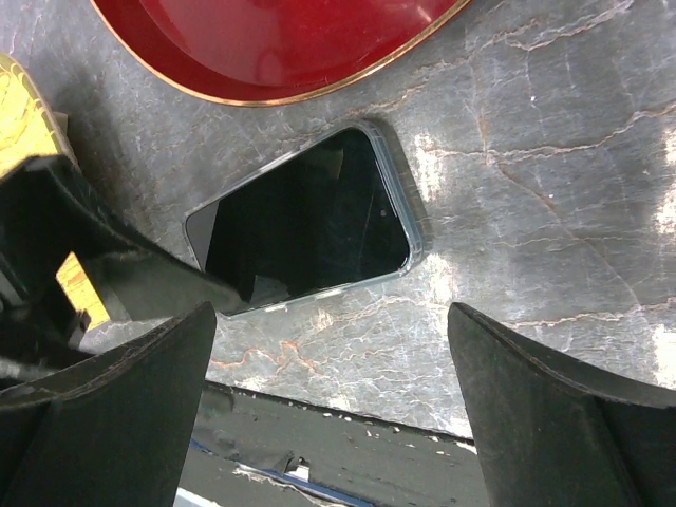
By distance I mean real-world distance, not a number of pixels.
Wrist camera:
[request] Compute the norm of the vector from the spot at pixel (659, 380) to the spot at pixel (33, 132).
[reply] Close to 0.435 meters.
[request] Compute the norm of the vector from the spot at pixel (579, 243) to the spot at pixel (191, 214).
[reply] Close to 0.213 meters.
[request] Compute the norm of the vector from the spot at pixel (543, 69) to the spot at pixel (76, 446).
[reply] Close to 0.176 meters.
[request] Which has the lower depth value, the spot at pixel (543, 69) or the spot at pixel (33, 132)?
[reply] The spot at pixel (543, 69) sits closer.
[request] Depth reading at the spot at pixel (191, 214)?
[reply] Somewhere near 0.261 meters.
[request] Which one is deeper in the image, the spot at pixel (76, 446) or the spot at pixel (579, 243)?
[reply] The spot at pixel (579, 243), by depth.
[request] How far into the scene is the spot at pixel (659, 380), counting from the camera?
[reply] 0.156 meters or so.
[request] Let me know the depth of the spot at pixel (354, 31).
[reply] Its depth is about 0.178 meters.
